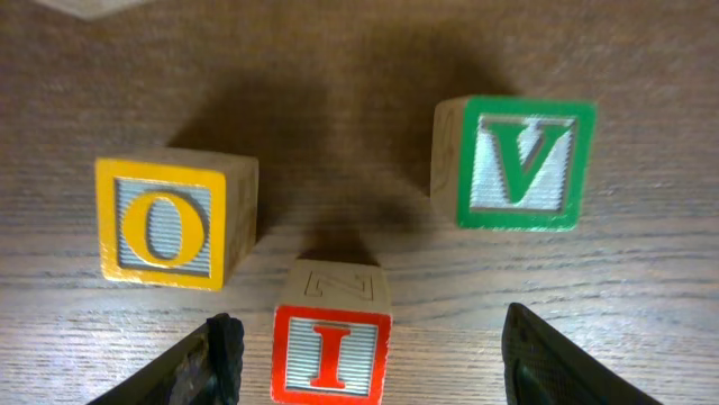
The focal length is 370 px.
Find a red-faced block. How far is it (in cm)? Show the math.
Location: (333, 314)
Edge pixels: (274, 329), (389, 339)
Apparent span = √((389 - 274)² + (339 - 329)²) = 115 px
True span ≈ 2.9 cm
Depth = focal length · true span / apparent span = 370 · 2.9 / 115 = 9.3 cm
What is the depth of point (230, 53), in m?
0.106
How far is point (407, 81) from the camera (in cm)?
10.8
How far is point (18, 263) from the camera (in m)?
0.121
